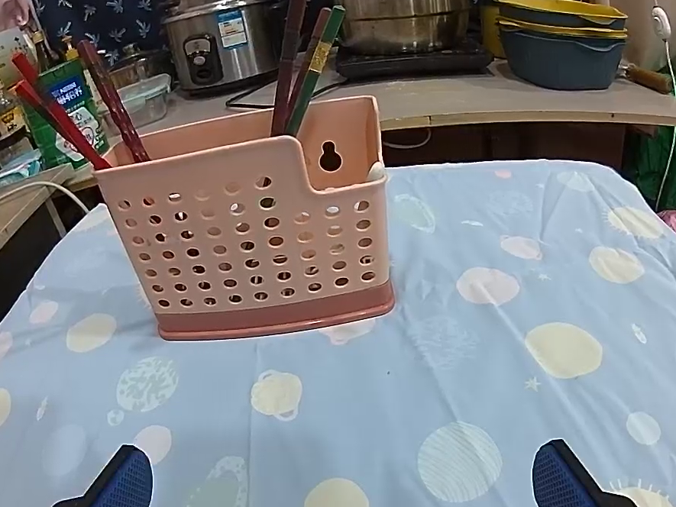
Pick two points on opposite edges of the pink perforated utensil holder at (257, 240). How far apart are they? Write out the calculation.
Real span: about 15.9 cm
Edge pixels: (231, 116), (266, 334)
Span in pixels = sqrt((266 - 231)^2 + (334 - 116)^2) = 221 px
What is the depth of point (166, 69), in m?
0.980
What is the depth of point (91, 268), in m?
0.447
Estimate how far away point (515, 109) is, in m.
0.595
